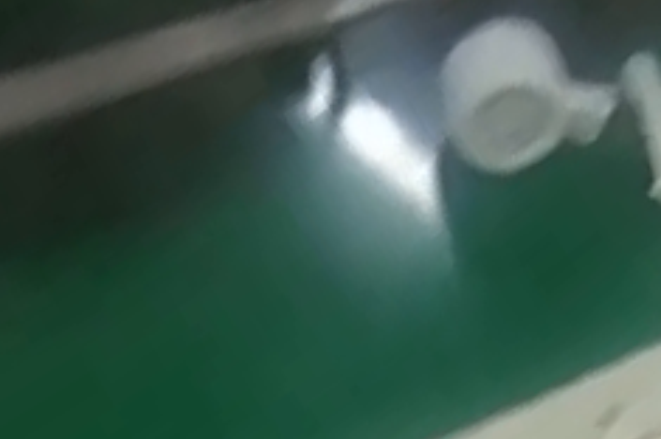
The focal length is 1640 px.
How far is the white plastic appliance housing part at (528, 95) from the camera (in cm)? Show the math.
Edges: (442, 97), (617, 98)
True size ≈ 8.5 cm
Size in the image = √((617 - 442)² + (98 - 97)²) = 175 px
Depth = focal length × true size / size in the image = 1640 × 8.5 / 175 = 79.7 cm
